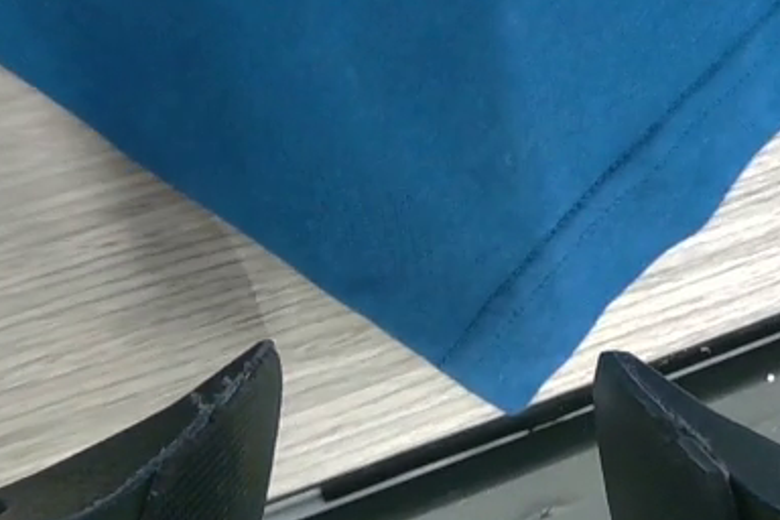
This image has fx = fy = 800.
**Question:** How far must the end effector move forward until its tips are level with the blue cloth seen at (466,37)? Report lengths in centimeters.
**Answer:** About 4 cm, forward only.

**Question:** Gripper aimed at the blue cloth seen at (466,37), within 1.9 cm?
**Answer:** No

